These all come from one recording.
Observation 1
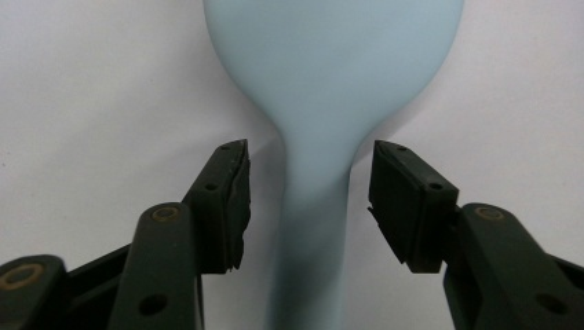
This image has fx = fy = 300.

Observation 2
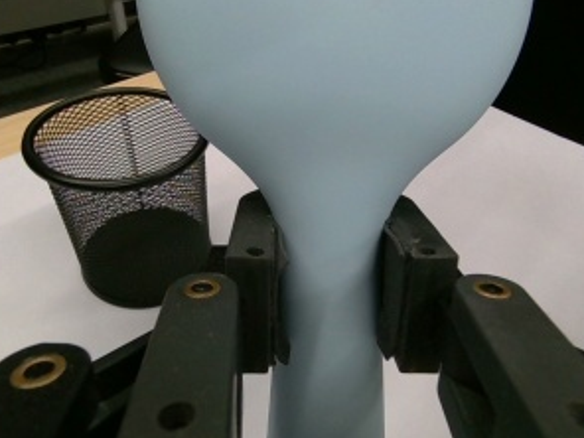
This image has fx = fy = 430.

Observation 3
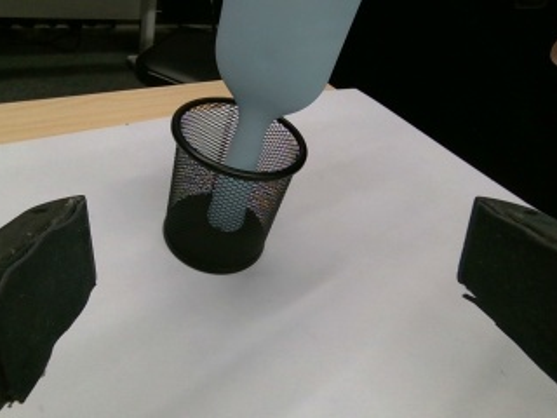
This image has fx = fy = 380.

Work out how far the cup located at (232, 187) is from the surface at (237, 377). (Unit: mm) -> 117
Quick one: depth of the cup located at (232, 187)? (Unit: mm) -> 224
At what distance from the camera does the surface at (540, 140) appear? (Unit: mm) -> 698
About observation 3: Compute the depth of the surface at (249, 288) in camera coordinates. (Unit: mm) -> 282
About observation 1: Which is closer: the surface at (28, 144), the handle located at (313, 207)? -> handle located at (313, 207)
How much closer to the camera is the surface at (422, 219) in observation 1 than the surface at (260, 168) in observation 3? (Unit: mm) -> 216
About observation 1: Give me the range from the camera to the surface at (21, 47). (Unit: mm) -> 108
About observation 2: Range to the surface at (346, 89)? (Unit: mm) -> 72
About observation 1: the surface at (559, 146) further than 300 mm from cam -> No.
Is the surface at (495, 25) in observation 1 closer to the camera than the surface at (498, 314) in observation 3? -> No.
